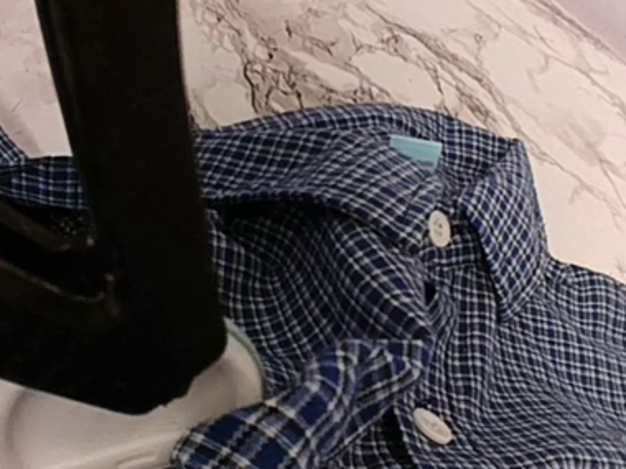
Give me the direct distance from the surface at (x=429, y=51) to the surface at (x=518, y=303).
7 inches
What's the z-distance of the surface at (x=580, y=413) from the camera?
7 inches
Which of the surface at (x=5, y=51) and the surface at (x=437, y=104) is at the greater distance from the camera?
The surface at (x=437, y=104)
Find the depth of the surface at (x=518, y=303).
8 inches
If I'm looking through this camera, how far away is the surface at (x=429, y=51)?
13 inches
